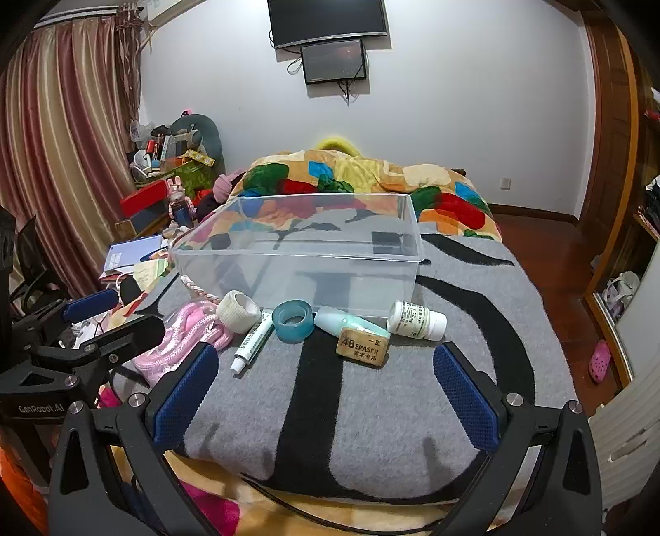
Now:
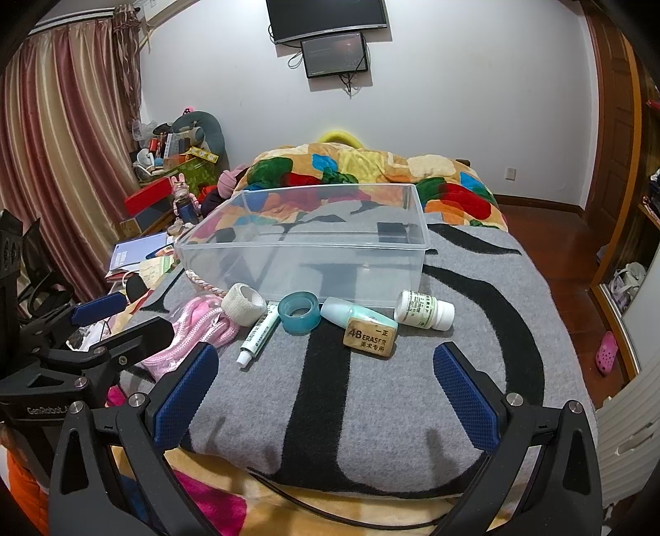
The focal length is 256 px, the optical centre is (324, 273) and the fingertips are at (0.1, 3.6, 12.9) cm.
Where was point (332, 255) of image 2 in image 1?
[327, 263]
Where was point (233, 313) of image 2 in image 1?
[228, 320]
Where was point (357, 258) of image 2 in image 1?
[352, 267]
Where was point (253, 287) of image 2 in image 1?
[247, 294]
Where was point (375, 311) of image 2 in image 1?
[368, 321]
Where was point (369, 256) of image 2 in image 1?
[364, 265]
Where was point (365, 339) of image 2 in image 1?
[357, 348]
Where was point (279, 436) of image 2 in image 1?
[272, 442]
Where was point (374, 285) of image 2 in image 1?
[368, 295]
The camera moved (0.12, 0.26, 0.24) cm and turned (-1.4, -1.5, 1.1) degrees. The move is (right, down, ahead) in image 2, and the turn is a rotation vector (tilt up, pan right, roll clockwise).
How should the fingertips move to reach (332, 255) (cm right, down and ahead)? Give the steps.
Match in image 1: (327, 263)
Lens distortion: small
Without the rotation = (327, 263) rotated by (1.4, 1.5, -1.1) degrees = (333, 257)
Shift in y = 257 − 255 = 2 px, too small to triangulate
Depth by eye ≈ 21.3 cm
Right of the camera = (x − centre x) × depth / focal length = (332 − 324) × 21.3 / 256 = 0.7 cm
Down from the camera = (y − centre y) × depth / focal length = (255 − 273) × 21.3 / 256 = -1.5 cm
From the fingertips = (right, down, depth) − fingertips = (0.7, -1.5, 21.3) − (0.1, 3.6, 12.9) = (0.6, -5.1, 8.4) cm
Between the fingers? no
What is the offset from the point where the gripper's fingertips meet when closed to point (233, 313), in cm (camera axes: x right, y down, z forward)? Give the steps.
Match in image 1: (228, 320)
Lens distortion: small
Without the rotation = (228, 320) rotated by (1.4, 1.5, -1.1) degrees = (237, 315)
Shift in x = 237 − 233 = 4 px, too small to triangulate
Depth by eye ≈ 21.7 cm
Right of the camera ≈ -8.2 cm
Down from the camera ≈ 3.5 cm
From the fingertips = (right, down, depth) − fingertips = (-8.2, 3.5, 21.7) − (0.1, 3.6, 12.9) = (-8.3, -0.1, 8.8) cm
Between the fingers? no
